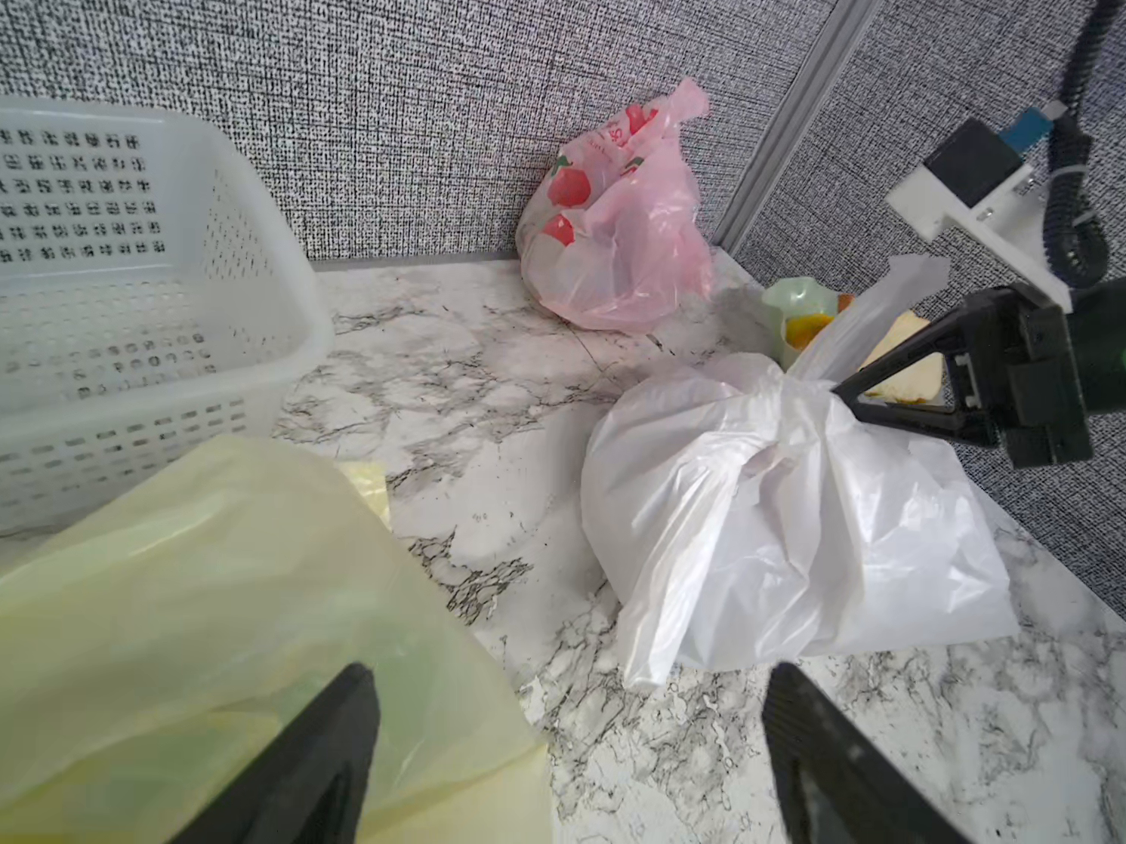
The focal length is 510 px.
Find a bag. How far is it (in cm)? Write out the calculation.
Position in the image: (608, 238)
Edges: (611, 120), (614, 329)
Span in the image = sqrt((614 - 611)**2 + (329 - 120)**2) = 209 px
True span ~ 19.4 cm
Depth = focal length * true span / span in the image = 510 * 19.4 / 209 = 47.3 cm
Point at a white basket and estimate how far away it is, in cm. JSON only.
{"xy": [74, 313], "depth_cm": 34.4}
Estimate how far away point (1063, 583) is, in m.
0.52
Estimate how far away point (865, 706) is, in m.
0.35
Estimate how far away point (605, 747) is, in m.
0.28
